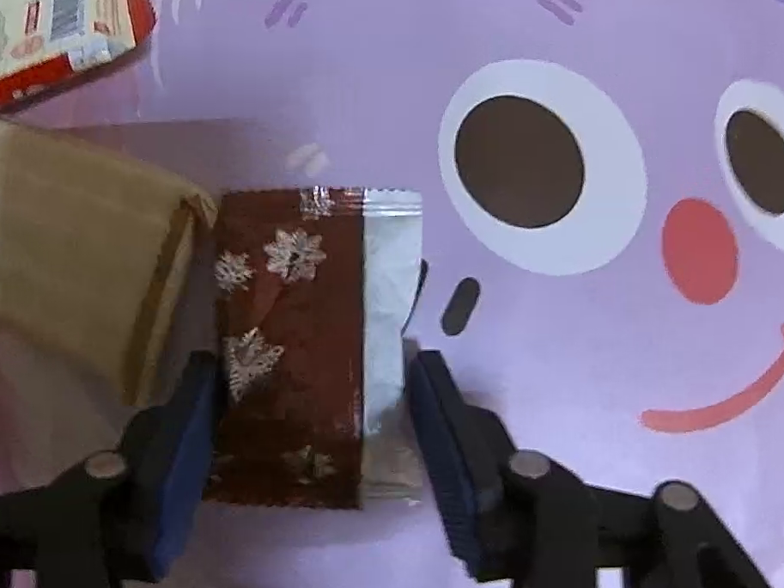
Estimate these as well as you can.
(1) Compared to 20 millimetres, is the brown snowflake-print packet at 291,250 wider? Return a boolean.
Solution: true
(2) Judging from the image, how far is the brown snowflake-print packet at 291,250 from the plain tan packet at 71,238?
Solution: Looks like 5.9 centimetres.
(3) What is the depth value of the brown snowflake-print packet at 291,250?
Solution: Close to 12.2 centimetres.
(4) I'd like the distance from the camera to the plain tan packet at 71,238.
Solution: It's about 12.8 centimetres away.
